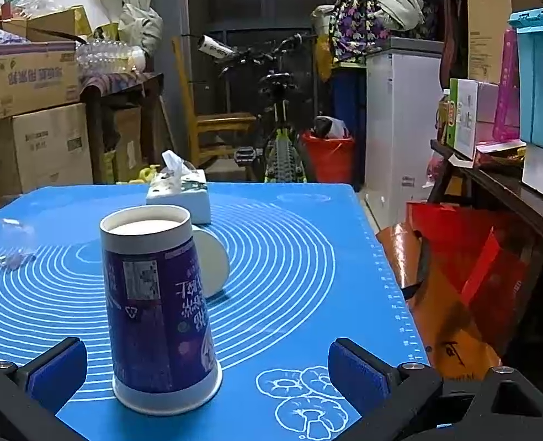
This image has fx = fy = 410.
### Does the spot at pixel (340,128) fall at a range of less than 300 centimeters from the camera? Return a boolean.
True

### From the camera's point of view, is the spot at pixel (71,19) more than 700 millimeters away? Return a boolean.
True

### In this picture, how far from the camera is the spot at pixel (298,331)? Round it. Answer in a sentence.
Measured from the camera, the spot at pixel (298,331) is 35 centimeters away.

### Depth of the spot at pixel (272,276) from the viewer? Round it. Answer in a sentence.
The range from the camera to the spot at pixel (272,276) is 44 centimeters.

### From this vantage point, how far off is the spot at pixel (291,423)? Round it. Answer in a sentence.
The camera is separated from the spot at pixel (291,423) by 25 centimeters.

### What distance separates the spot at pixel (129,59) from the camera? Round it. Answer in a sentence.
In camera coordinates, the spot at pixel (129,59) has a depth of 175 centimeters.

